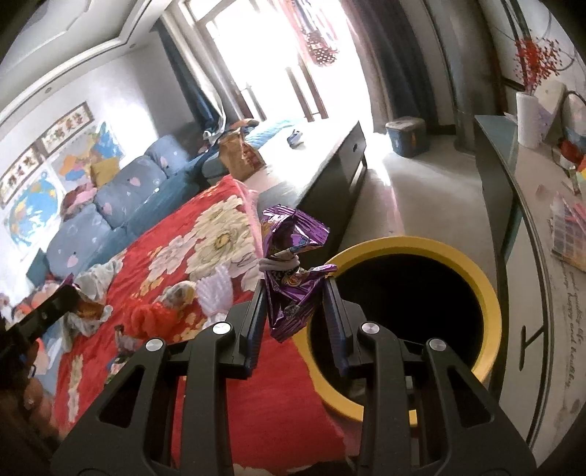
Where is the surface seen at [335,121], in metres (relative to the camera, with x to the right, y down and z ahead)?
(0.296, -0.780, 1.417)

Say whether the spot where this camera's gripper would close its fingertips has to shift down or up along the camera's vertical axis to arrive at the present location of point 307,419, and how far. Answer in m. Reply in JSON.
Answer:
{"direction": "down", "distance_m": 0.121}

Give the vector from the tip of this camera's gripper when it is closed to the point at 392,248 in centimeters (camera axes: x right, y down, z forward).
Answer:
(15.5, -1.3, 20.0)

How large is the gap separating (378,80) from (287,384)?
6.527ft

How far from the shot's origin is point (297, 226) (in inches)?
4.94

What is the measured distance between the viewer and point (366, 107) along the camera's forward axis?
2.050m

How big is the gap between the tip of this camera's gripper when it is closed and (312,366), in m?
0.143

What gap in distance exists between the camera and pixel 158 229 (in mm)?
694

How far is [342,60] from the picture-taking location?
209.9cm

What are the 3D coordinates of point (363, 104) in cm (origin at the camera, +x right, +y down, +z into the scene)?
(77.8, -140.7, 209.7)

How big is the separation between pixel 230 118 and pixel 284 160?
192.1 cm

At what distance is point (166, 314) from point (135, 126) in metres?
3.329

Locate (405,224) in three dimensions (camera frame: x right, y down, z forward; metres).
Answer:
(0.574, -0.044, 1.049)

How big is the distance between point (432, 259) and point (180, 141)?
3229 millimetres

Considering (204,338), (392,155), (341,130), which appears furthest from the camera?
(392,155)

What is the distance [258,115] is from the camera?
2580 mm

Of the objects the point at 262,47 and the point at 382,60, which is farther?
the point at 262,47

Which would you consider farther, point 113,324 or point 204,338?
point 113,324

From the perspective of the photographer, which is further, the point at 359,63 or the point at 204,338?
the point at 359,63

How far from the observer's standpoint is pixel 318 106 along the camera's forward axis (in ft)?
7.200

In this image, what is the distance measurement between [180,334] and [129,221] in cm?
210.7

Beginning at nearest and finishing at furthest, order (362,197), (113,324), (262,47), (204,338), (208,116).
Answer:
(204,338)
(113,324)
(362,197)
(262,47)
(208,116)

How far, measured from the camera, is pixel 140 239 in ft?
2.372

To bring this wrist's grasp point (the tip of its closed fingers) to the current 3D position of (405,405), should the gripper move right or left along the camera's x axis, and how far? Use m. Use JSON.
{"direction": "right", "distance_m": 0.030}

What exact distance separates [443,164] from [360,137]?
623 mm

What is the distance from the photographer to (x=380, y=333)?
0.074 metres

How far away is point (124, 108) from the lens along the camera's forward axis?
2.143 m
